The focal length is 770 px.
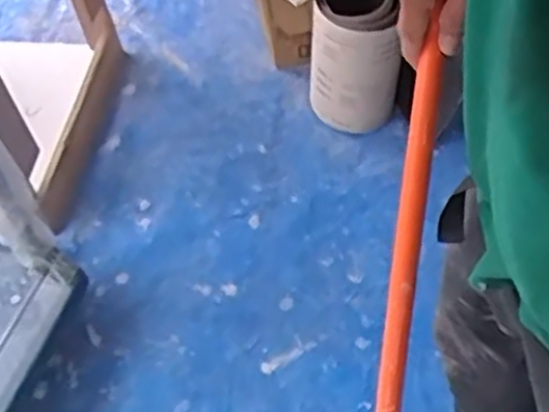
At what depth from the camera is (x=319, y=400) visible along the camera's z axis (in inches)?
54.43

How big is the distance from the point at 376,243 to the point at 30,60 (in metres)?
0.98

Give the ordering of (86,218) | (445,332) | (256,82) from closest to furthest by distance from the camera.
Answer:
(445,332) < (86,218) < (256,82)

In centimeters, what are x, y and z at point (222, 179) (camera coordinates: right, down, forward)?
(-11.0, -5.9, 172.2)

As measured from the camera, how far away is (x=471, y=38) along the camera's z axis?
0.48 metres

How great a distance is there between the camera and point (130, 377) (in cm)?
147.6

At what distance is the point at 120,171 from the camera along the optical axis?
1766 mm

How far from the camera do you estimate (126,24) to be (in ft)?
6.87

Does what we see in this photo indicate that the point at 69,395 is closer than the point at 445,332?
No

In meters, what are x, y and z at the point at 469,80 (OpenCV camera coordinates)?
(0.132, -0.085, 0.508)

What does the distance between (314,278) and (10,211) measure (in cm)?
57.6

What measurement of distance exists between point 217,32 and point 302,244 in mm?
701

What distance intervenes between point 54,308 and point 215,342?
29.4 centimetres

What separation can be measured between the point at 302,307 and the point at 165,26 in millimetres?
952

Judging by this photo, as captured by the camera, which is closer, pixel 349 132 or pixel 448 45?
pixel 448 45

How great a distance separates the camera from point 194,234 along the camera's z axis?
5.427ft

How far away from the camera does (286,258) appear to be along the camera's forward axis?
5.186 ft

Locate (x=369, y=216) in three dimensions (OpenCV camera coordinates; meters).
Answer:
(0.212, 0.023, 1.692)

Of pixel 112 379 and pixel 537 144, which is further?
pixel 112 379

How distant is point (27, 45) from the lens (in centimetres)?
203.4

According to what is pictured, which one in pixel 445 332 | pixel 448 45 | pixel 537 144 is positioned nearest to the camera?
pixel 537 144

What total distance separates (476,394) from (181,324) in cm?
66.9

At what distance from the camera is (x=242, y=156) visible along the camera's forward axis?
176.0cm
